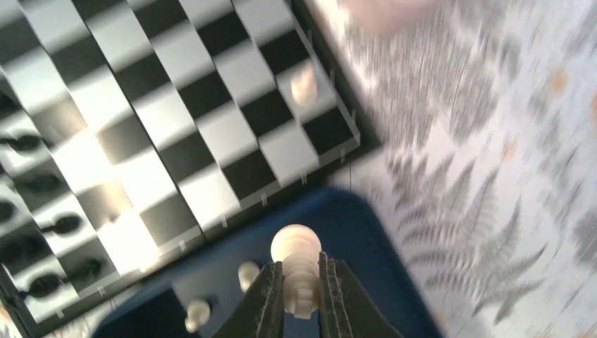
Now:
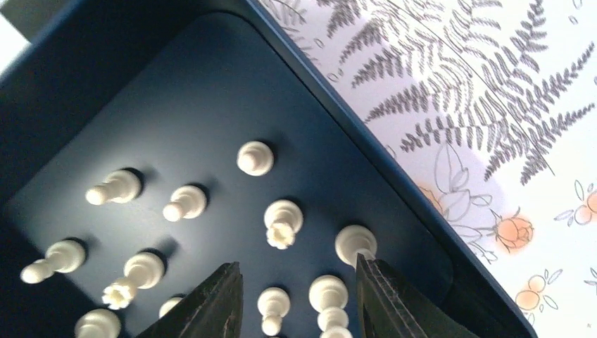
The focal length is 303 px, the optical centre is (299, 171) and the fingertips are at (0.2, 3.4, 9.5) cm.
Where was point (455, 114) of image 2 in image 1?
[459, 272]
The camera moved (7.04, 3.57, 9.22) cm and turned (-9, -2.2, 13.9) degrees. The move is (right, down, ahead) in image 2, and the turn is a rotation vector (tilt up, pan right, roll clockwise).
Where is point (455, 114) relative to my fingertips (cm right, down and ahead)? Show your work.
Match in image 1: (459, 272)
Lens distortion: small
Corrected for the turn = (459, 272) rotated by (9, 2.2, -13.9) degrees = (483, 182)
Parallax in y = 182 - 114 = 68 px
Pixels from centre = 182 - 171 = 11 px
Depth = (focal length * move down - pixels from centre * move ahead) / parallax = (303 * 3.57 - 11 * 9.22) / 68 = (1081.71 - 101.42) / 68 = 980.29 / 68 = 14.4 cm
Right of the camera = (x - centre x) * depth / focal length = (455 - 299) * 14.4 / 303 = 7.4 cm
Down from the camera = (y - centre y) * depth / focal length = (114 - 171) * 14.4 / 303 = -2.7 cm
Offset = (right, down, depth) - fingertips = (7.4, -2.7, 14.4) - (0.2, 3.4, 9.5) = (7.2, -6.1, 4.9) cm
Is that point where the fingertips would close? no
